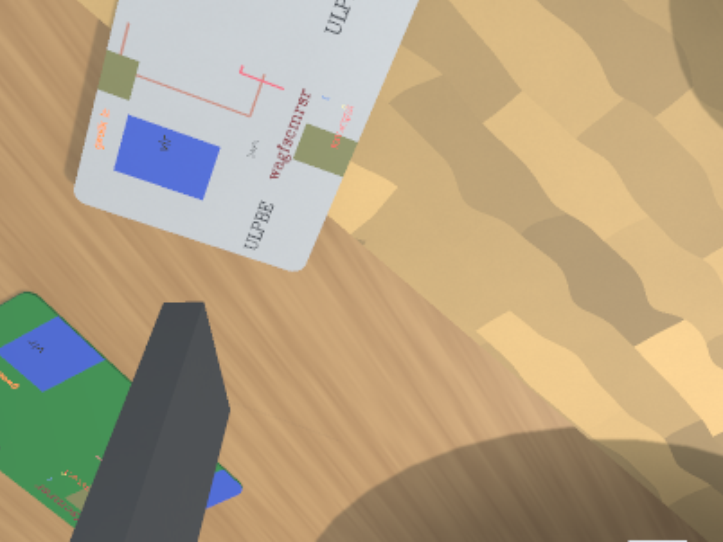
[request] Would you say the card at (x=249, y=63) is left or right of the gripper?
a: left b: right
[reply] a: left
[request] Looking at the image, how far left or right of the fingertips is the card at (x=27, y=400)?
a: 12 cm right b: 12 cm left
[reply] b: 12 cm left
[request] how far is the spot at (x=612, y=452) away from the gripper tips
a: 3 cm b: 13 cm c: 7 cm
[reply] b: 13 cm
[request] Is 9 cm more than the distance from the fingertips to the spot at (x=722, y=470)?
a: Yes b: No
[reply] b: No
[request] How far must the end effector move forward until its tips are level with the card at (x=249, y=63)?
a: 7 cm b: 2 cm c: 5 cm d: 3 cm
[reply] a: 7 cm
